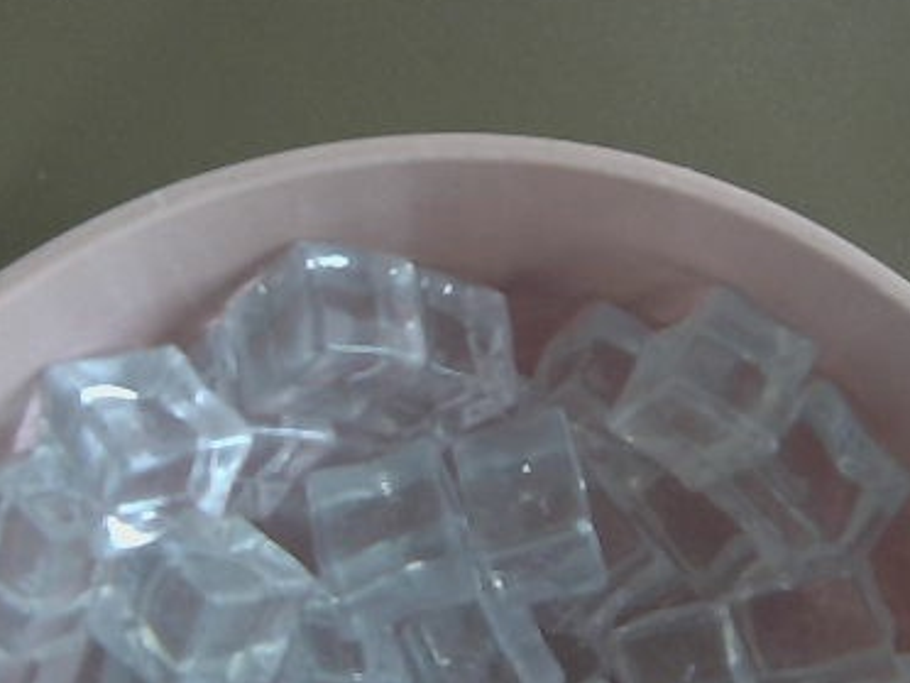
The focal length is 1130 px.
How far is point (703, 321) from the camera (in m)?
0.180
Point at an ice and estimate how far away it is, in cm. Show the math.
Pixel: (519, 471)
Endpoints: (505, 421), (547, 597)
Apparent span = √((547 − 505)² + (597 − 421)²) = 181 px
True span ≈ 3.1 cm
Distance from the camera = focal length × true span / apparent span = 1130 × 3.1 / 181 = 19.4 cm
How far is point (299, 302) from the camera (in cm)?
17.3
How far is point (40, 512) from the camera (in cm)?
16.6
